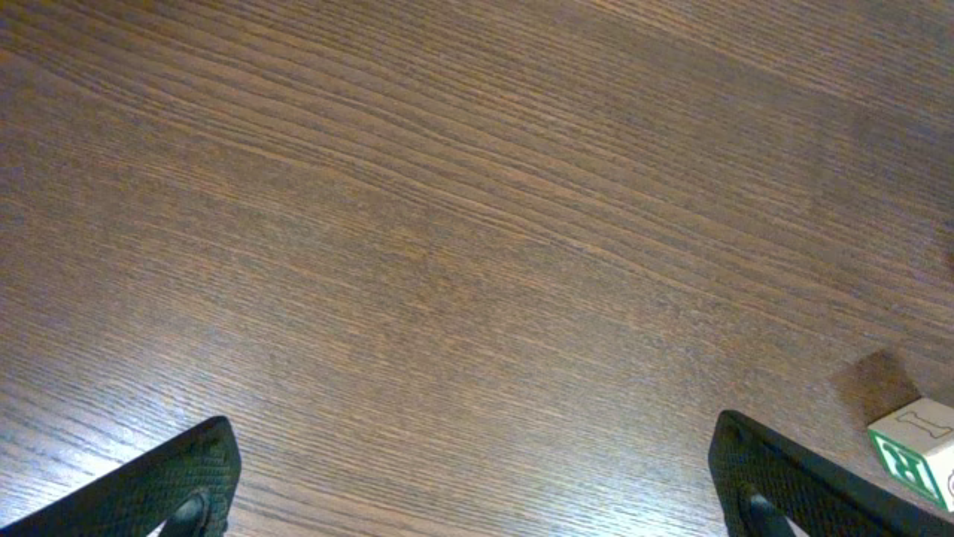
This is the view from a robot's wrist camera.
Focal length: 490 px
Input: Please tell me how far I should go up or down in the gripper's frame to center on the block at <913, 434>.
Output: Go 87 mm down.
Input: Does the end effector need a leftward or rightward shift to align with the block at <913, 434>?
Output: Hmm, right.
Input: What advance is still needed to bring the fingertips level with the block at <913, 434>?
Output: 89 mm or so.
